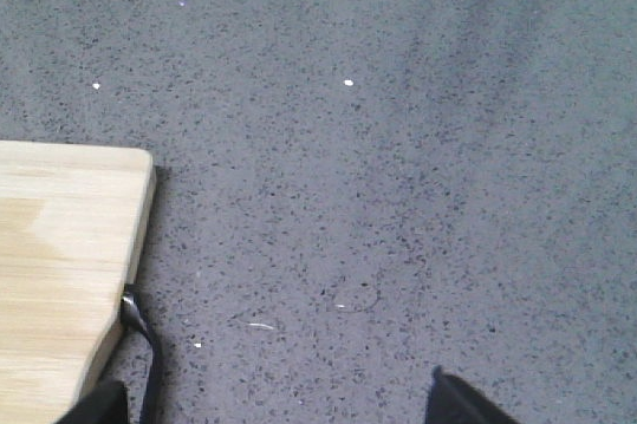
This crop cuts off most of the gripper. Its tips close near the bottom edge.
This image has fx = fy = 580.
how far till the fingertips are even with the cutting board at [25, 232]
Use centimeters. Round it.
About 15cm

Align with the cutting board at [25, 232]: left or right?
Left

